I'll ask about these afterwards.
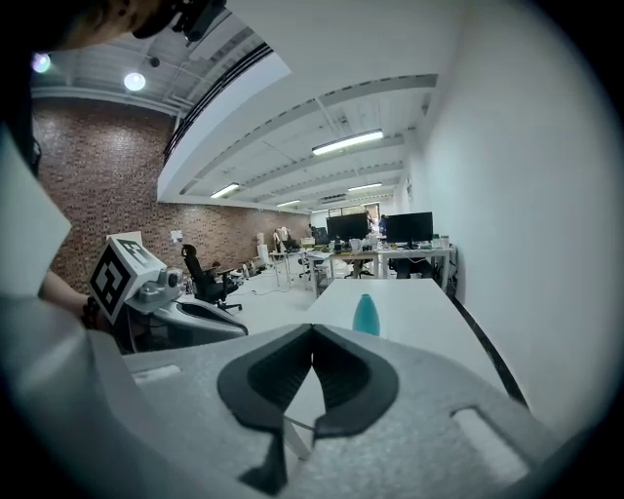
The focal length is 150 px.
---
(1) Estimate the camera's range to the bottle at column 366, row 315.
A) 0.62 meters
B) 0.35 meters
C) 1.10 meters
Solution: B
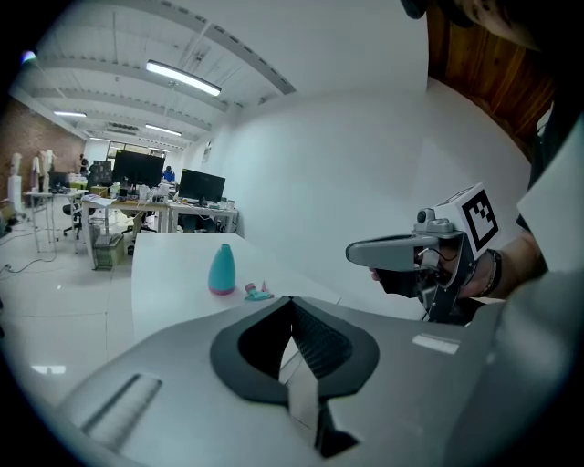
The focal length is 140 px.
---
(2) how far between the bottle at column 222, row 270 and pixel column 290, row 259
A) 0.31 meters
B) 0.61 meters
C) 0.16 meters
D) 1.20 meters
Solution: D
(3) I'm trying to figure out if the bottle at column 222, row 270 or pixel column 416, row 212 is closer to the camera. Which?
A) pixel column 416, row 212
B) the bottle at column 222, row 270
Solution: B
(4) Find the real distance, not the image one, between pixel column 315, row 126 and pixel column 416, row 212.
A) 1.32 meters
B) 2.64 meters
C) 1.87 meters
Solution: A
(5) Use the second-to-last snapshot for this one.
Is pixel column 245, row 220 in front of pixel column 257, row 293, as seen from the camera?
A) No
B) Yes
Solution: A
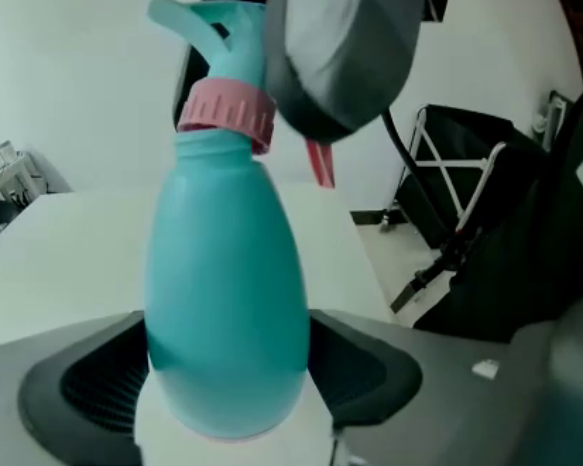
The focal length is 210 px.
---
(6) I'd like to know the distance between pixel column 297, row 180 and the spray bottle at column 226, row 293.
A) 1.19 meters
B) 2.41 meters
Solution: A
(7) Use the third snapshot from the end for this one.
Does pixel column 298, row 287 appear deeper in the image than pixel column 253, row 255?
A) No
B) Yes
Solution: A
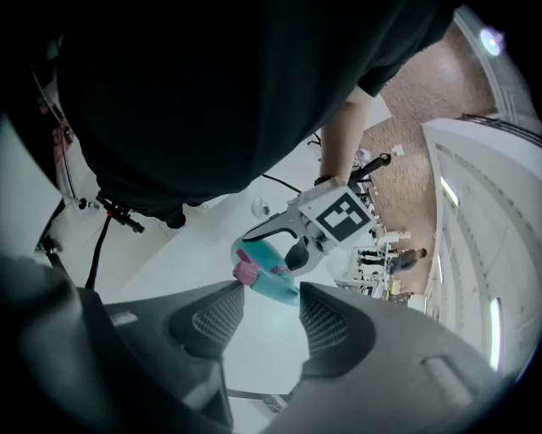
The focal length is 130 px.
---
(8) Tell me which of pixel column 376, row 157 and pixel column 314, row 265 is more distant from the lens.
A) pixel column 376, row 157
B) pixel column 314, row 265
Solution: A
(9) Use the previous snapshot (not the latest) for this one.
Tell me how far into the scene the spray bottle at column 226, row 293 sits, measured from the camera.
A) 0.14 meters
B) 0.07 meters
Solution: B
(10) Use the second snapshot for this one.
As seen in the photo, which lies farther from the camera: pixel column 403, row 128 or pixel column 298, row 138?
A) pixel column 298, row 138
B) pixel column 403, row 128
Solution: A
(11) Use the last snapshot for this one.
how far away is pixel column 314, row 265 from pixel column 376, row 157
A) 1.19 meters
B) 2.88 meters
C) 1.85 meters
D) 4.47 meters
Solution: D
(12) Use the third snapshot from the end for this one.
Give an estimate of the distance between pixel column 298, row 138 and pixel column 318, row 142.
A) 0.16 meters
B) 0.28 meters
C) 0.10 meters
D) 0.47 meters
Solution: B
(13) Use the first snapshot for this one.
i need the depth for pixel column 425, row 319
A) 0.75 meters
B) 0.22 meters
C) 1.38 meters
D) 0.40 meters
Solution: D
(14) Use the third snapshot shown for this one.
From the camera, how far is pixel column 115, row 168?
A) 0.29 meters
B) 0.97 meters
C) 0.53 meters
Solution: B
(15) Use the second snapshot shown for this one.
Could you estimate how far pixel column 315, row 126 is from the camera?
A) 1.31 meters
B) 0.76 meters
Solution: A
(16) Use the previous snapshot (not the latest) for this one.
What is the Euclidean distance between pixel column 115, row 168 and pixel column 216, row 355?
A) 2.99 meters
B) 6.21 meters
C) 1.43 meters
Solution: C
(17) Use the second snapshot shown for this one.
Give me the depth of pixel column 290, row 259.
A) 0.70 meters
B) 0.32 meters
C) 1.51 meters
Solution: C
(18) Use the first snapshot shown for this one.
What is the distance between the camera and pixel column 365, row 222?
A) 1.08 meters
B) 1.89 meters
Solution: B
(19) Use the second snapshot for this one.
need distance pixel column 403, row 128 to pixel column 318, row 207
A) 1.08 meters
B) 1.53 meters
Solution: A
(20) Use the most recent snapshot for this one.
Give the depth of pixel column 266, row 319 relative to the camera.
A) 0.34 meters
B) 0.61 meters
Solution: A
